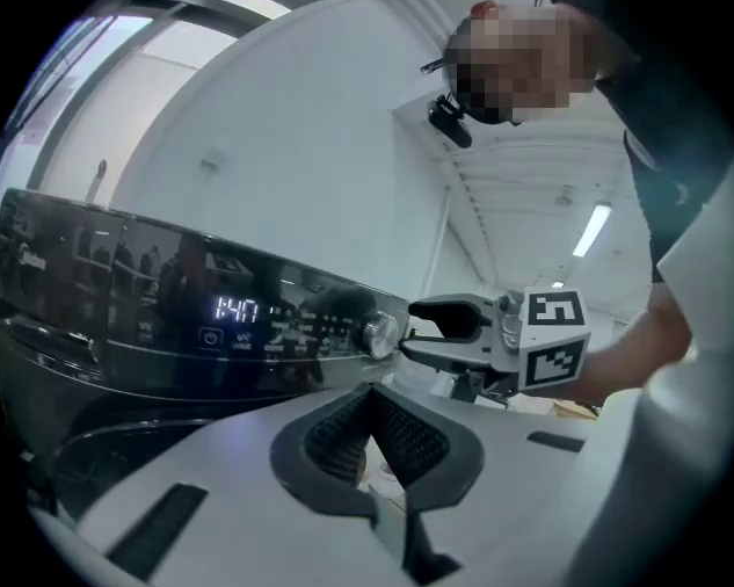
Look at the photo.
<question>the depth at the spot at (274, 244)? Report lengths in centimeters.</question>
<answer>80.1</answer>
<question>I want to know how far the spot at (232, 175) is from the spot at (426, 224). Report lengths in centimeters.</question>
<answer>166.3</answer>
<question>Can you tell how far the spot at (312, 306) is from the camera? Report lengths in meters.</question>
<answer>0.160</answer>
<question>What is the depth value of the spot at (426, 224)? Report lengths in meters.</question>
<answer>1.709</answer>
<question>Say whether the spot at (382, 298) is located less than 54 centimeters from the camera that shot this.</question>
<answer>yes</answer>
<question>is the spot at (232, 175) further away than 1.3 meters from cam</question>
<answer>no</answer>
